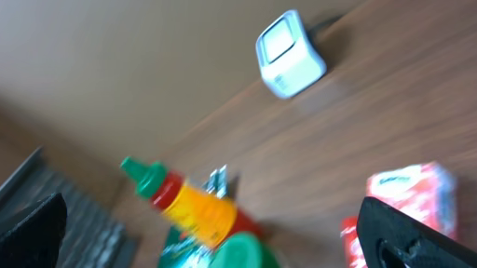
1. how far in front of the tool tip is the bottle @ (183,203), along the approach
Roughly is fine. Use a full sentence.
Counting only the direction the gripper points, the bottle @ (183,203) is ahead of the jaw tips by 7 in.
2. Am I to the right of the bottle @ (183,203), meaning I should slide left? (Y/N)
Y
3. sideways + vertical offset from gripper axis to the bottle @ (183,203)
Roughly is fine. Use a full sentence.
Aligning the claw with the bottle @ (183,203) in the gripper's own frame takes 1 in left and 6 in down.
